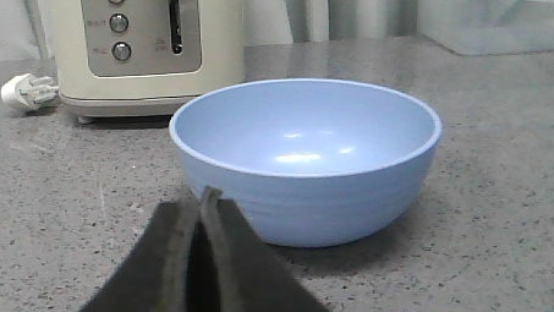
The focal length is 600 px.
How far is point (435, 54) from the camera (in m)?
0.605
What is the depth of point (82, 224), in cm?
32.8
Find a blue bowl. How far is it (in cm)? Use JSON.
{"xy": [323, 159], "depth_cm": 35.4}
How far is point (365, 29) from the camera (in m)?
0.709
